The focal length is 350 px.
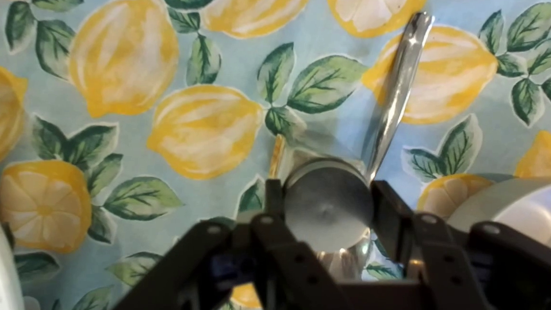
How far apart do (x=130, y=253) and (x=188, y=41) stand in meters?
0.166

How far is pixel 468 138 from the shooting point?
0.862 ft

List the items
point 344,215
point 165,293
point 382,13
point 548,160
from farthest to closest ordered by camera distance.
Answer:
1. point 548,160
2. point 382,13
3. point 344,215
4. point 165,293

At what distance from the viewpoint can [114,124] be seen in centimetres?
25.0

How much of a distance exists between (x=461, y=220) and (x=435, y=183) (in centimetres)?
3.8

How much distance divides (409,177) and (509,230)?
0.149 meters

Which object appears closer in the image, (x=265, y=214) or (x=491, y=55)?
(x=265, y=214)

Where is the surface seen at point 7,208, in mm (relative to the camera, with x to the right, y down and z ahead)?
(-200, 40, 256)

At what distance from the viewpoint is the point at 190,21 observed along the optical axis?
23.8 centimetres

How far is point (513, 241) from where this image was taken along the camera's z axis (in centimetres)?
11.3

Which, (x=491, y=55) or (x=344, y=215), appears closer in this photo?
(x=344, y=215)

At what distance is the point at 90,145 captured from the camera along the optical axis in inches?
9.92

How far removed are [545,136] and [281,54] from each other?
20.3 centimetres

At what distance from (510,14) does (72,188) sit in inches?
13.14

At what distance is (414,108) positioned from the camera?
0.256m

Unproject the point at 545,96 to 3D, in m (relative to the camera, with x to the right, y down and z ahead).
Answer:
(0.193, -0.042, 0.259)

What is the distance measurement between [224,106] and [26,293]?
8.58 inches

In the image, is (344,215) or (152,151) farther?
(152,151)

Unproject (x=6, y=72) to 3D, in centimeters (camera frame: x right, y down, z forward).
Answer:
(-18.7, -5.7, 24.0)

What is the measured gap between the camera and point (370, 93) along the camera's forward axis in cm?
25.2

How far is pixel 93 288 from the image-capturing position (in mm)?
273

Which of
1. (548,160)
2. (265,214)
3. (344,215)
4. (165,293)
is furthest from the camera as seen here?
(548,160)

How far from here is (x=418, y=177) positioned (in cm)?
26.7
